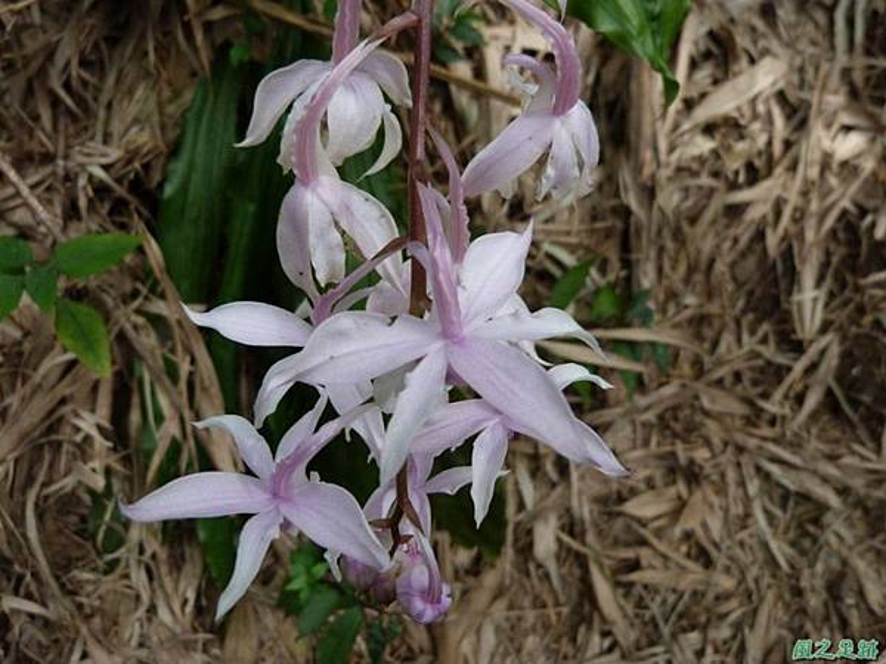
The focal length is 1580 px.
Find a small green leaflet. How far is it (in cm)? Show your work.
Position in the image: (93, 253)
Edge pixels: (55, 263), (141, 241)
Size in pixels = sqrt((141 - 55)^2 + (263 - 241)^2) = 89 px
True size ≈ 2.0 cm
Depth = focal length * true size / size in pixels = 1580 * 2.0 / 89 = 35.5 cm
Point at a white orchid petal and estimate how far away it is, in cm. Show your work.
Position in the image: (253, 323)
Edge pixels: (185, 312), (310, 331)
Size in pixels = sqrt((310 - 185)^2 + (331 - 312)^2) = 126 px
True size ≈ 2.1 cm
Depth = focal length * true size / size in pixels = 1580 * 2.1 / 126 = 26.3 cm
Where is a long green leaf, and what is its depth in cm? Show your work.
Position in the image: (84, 335)
Edge pixels: (61, 298), (110, 374)
Size in pixels = sqrt((110 - 61)^2 + (374 - 298)^2) = 90 px
True size ≈ 2.1 cm
Depth = focal length * true size / size in pixels = 1580 * 2.1 / 90 = 36.9 cm
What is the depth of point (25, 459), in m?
0.409
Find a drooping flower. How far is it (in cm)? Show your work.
Position in the image: (448, 347)
Edge pixels: (265, 377), (595, 347)
Size in pixels = sqrt((595 - 265)^2 + (377 - 347)^2) = 331 px
True size ≈ 4.9 cm
Depth = focal length * true size / size in pixels = 1580 * 4.9 / 331 = 23.4 cm
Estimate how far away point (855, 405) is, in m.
0.491
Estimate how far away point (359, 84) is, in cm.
25.7
